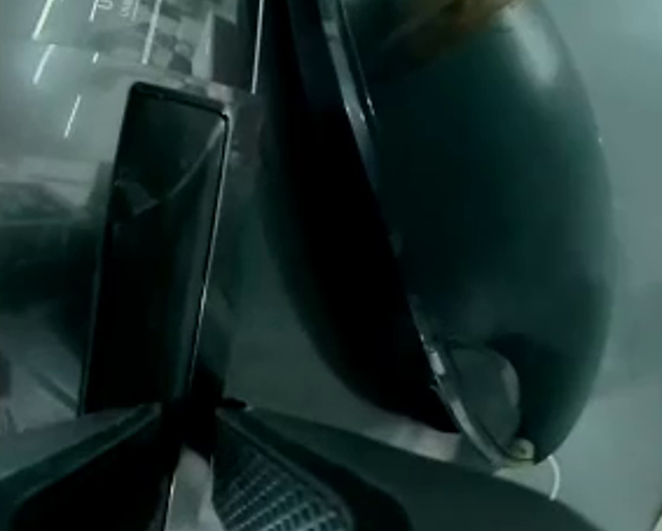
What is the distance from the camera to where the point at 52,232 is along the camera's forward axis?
77 millimetres

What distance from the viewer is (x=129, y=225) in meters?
0.089

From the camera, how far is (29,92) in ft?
0.221

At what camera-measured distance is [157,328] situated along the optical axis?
0.096 meters

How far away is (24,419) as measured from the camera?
7.7cm

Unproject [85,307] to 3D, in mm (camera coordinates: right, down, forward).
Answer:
(-69, 14, 84)

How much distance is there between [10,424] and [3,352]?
2.5 cm

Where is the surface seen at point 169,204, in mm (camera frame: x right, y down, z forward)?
(-46, -18, 94)

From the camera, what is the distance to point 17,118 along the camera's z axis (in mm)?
67

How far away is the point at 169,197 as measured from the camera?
0.308ft

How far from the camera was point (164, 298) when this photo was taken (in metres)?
0.096

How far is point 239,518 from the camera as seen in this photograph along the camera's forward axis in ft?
0.328

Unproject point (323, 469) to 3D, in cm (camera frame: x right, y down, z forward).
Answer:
(0.1, 4.5, 7.6)

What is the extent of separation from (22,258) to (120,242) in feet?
0.098
